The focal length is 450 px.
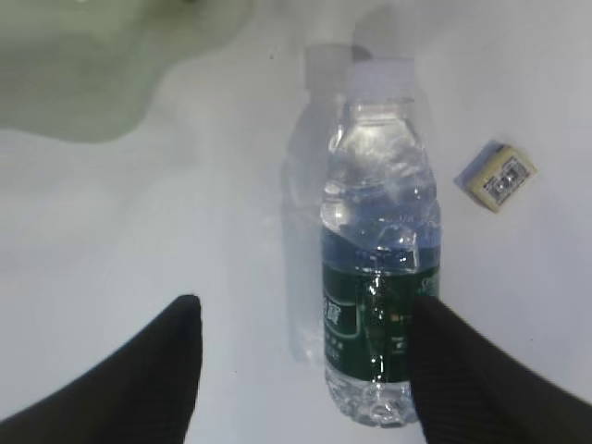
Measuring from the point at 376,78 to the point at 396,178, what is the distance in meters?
0.046

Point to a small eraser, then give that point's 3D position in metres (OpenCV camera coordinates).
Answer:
[499,177], at (0.110, -0.016, 0.248)

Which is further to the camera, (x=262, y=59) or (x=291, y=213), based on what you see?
(x=291, y=213)

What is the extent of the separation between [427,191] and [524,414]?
15.4 centimetres

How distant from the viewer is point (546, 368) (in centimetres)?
29.0

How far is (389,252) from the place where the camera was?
0.208m

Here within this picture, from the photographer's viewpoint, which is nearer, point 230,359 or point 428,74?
point 428,74

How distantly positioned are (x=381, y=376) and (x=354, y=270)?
0.176ft

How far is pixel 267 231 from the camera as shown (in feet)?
0.851

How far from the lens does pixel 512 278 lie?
275mm

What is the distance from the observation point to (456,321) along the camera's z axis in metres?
0.102

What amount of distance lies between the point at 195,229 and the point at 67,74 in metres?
0.103

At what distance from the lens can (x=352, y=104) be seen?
0.212m

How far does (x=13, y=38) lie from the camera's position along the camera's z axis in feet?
0.743

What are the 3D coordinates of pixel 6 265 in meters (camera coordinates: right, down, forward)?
(-0.162, 0.033, 0.257)

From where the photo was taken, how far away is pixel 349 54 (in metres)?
0.239

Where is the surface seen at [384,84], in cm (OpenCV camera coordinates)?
(3.9, -5.5, 20.6)

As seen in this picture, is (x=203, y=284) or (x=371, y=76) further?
(x=203, y=284)
